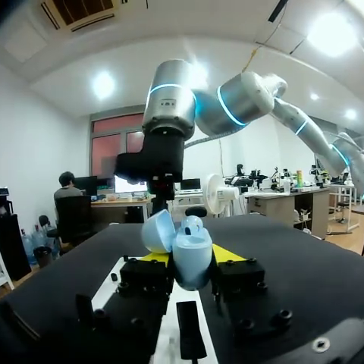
the spot at pixel (121, 257) depth (from camera) = 1.0 feet
camera-to-spot at pixel (123, 211) distance = 8.0 feet
distance the spot at pixel (121, 123) to the spot at pixel (118, 88) = 3.0 feet
deeper of the spot at pixel (76, 188) and the spot at pixel (257, 225) = the spot at pixel (76, 188)
depth at the spot at pixel (242, 171) = 6.6 feet
far object the spot at pixel (121, 123) vs the spot at pixel (118, 88) = the spot at pixel (121, 123)
